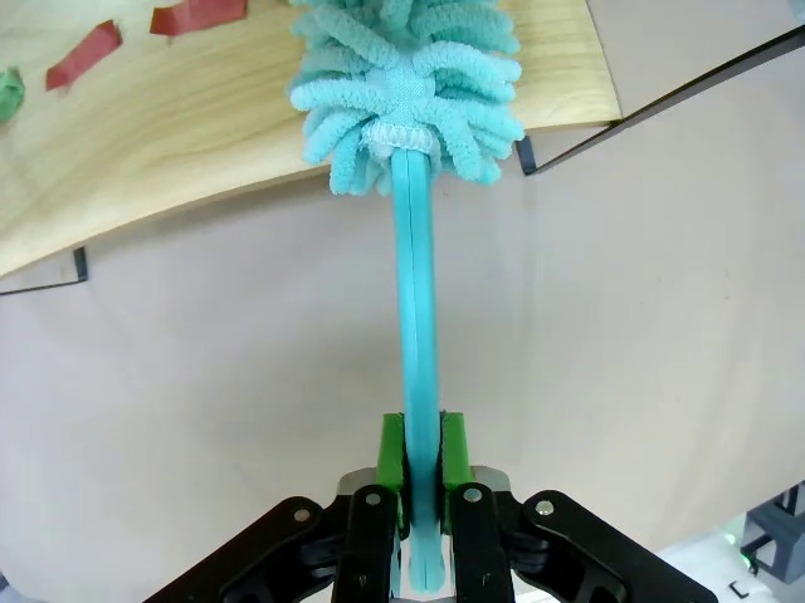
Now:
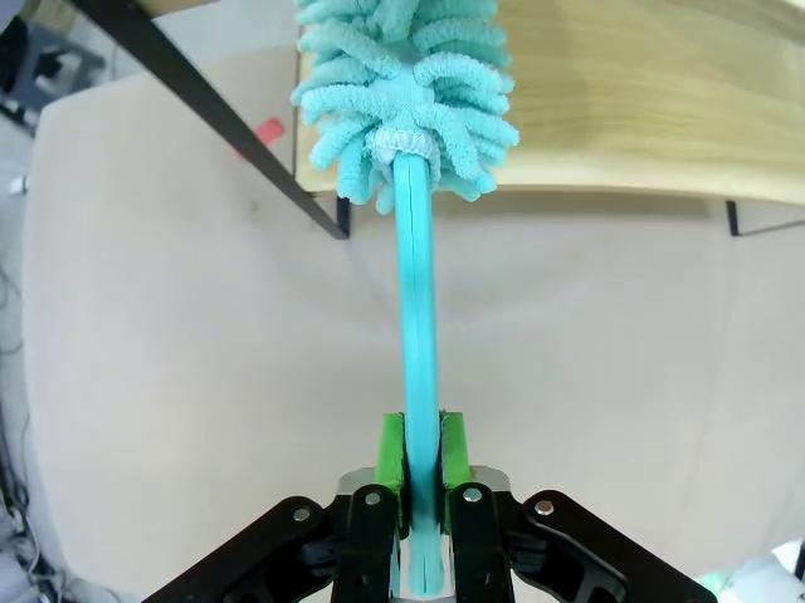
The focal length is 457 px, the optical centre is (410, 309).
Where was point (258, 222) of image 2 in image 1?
[29, 279]
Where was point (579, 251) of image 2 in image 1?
[298, 243]
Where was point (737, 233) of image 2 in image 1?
[537, 169]
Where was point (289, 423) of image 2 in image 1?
[91, 453]
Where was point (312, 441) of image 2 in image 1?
[110, 467]
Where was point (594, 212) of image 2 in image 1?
[311, 192]
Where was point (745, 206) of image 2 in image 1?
[548, 131]
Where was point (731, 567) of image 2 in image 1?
hidden
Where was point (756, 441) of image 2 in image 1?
[611, 430]
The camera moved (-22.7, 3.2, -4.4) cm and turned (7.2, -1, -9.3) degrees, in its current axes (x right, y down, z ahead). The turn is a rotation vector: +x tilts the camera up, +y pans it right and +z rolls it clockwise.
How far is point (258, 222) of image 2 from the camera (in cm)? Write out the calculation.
Same point in image 1: (29, 279)
Lens distortion: too large to triangulate
Depth by eye ~ 39.4 cm
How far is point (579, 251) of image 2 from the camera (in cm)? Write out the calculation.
Same point in image 1: (298, 243)
Lens distortion: too large to triangulate
Depth by eye ~ 39.2 cm
